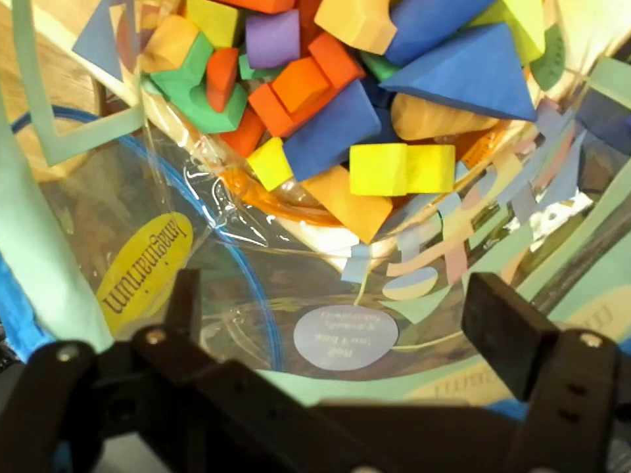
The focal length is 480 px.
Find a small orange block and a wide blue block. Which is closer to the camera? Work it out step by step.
Small orange block: at (223, 63), depth ≈ 36.0 cm
Wide blue block: at (427, 20), depth ≈ 30.2 cm
Comparison: 30.2 < 36.0
Closer: wide blue block
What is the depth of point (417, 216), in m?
0.388
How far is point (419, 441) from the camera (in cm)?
8.6
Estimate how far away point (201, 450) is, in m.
0.096
